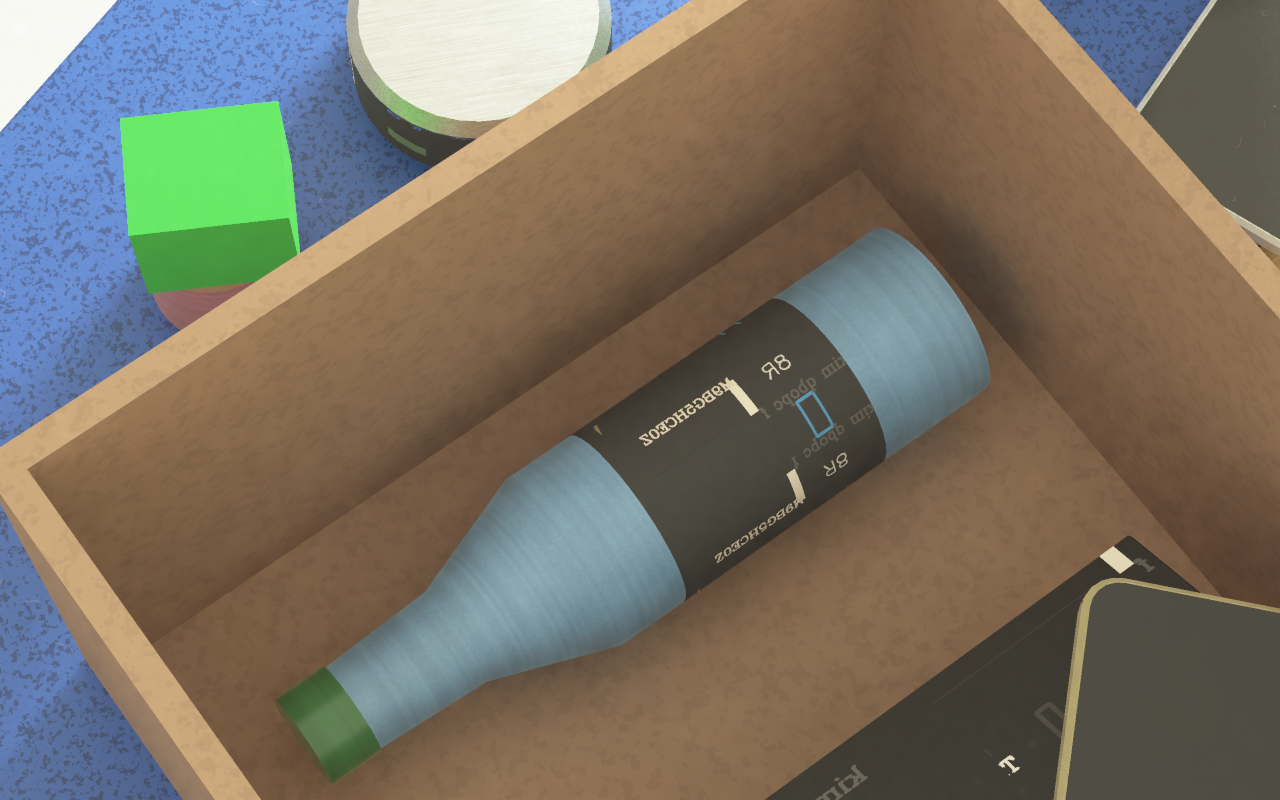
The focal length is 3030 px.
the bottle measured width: 6cm.
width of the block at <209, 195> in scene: 5cm.
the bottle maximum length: 23cm.
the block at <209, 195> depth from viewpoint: 89cm.
